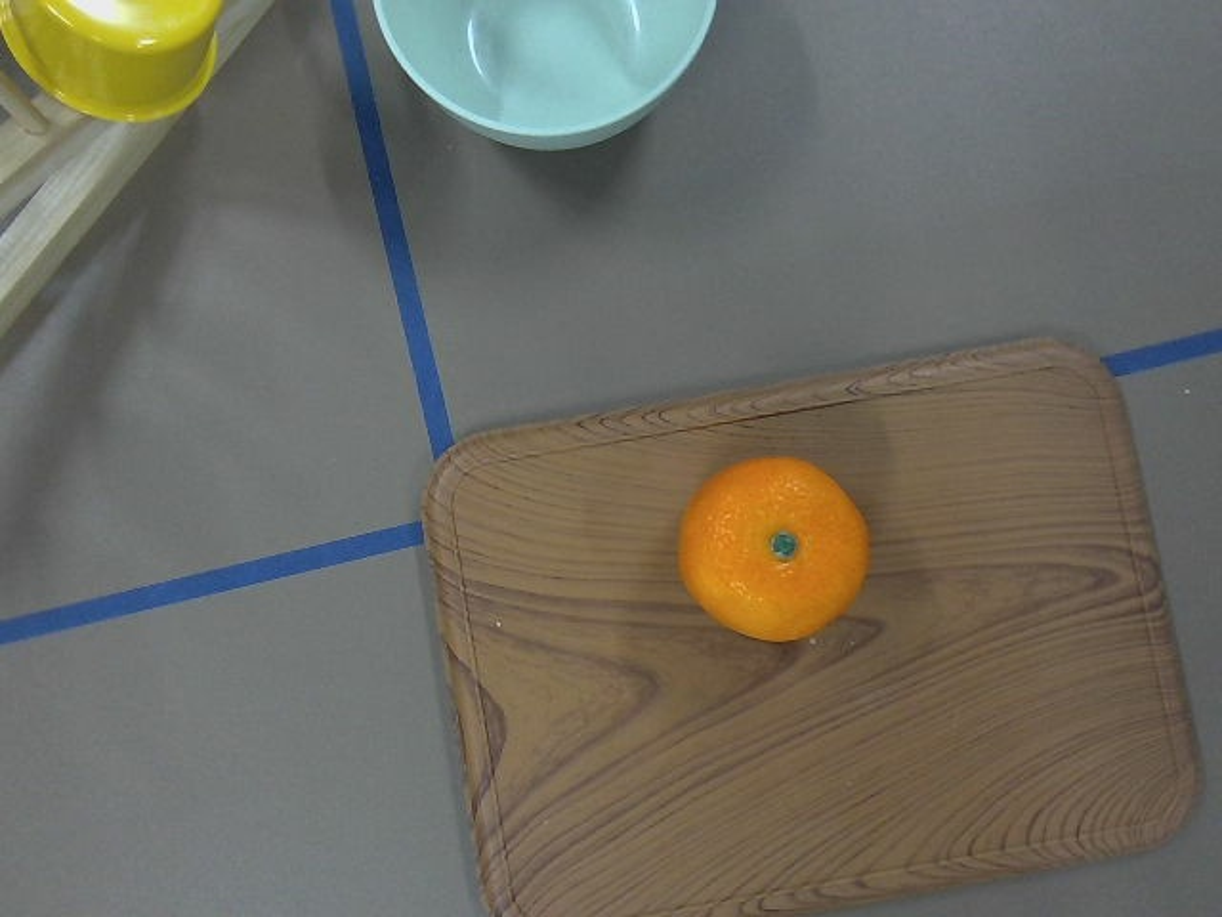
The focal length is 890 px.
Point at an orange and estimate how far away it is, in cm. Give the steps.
Position in the image: (774, 539)
Edge pixels: (705, 481), (838, 614)
Apparent size = √((838 − 705)² + (614 − 481)²) = 188 px
True size ≈ 6.8 cm
Distance = focal length × true size ÷ apparent size = 890 × 6.8 ÷ 188 = 32.2 cm
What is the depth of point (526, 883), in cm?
36.2
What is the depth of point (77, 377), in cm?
39.0
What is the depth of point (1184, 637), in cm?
37.6
